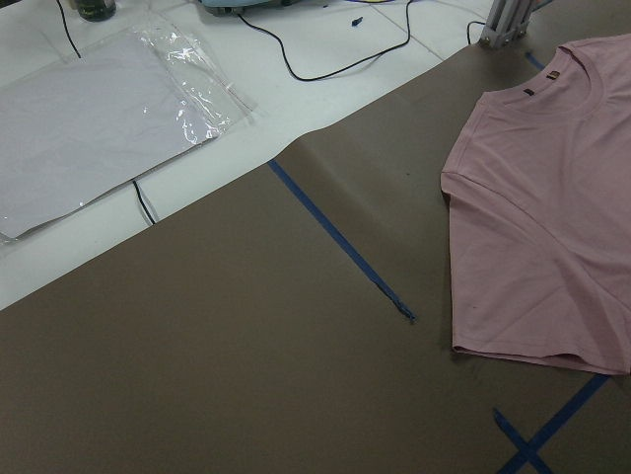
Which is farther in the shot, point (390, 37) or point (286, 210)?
point (390, 37)

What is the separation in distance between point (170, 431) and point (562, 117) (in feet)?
1.924

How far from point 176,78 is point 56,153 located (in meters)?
0.228

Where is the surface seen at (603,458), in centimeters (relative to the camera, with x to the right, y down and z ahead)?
(24.9, 18.9, 39.4)

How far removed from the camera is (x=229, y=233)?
507 millimetres

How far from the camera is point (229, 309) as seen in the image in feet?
1.520

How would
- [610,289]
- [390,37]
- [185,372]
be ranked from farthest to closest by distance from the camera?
1. [390,37]
2. [610,289]
3. [185,372]

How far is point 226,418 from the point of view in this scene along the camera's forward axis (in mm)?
412

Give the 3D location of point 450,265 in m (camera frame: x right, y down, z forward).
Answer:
(0.142, 0.027, 0.487)

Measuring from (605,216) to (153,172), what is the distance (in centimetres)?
59.7

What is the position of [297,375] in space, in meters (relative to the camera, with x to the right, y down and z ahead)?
(-0.018, 0.127, 0.430)

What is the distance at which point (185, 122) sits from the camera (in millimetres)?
727

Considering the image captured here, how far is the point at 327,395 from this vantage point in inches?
16.59

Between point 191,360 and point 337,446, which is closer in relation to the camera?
point 337,446

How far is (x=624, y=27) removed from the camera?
27.00 inches

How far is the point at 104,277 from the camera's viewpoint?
1.579 ft

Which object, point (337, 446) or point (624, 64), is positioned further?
point (624, 64)

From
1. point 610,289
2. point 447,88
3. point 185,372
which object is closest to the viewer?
point 185,372

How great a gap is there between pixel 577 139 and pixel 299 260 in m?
0.385

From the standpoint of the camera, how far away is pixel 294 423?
41.0cm

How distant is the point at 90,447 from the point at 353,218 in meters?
0.336

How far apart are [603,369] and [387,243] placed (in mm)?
237

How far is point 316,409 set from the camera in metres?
0.415
